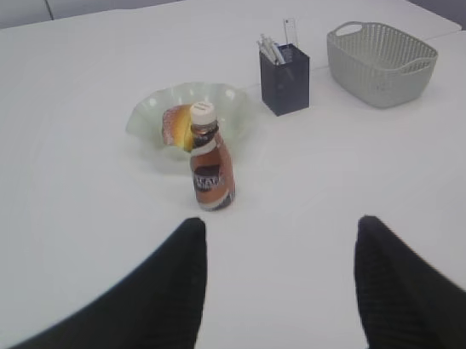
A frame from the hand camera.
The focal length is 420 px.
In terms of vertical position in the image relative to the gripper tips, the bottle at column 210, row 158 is further up.
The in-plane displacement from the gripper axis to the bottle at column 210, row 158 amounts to 8.6 cm to the left and 14.9 cm down.
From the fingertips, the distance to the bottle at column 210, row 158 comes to 43.3 cm.
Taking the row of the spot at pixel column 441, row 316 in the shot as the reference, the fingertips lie above it.
